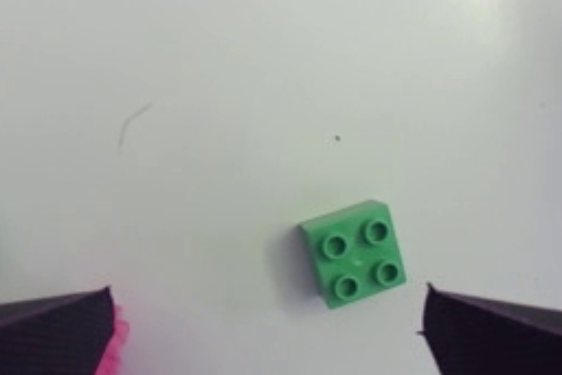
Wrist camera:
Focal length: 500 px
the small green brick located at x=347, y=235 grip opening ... 32 millimetres
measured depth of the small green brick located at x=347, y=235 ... 177 millimetres
